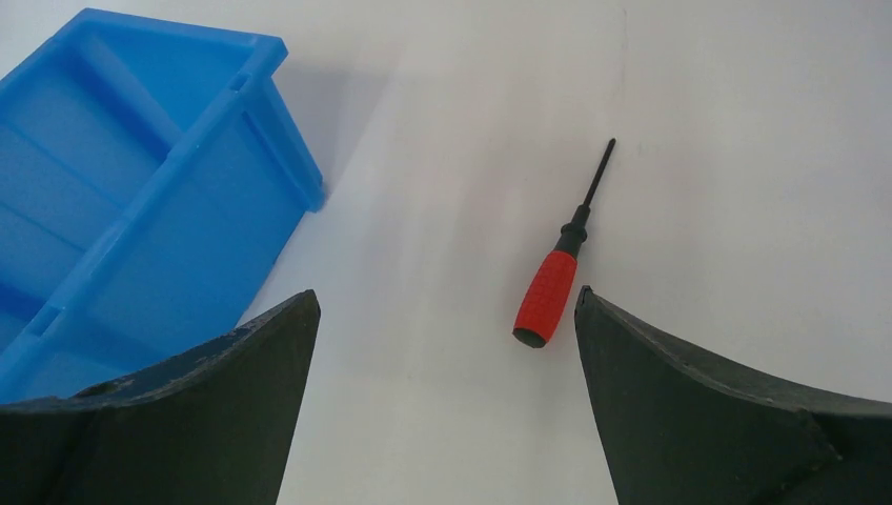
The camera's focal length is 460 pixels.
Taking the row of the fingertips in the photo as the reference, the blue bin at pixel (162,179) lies above it.
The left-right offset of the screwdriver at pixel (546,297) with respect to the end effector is 0.054 meters right.
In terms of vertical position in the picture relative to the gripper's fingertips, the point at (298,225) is further up.
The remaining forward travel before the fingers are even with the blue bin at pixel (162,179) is 0.073 meters.
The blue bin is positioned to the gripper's left.
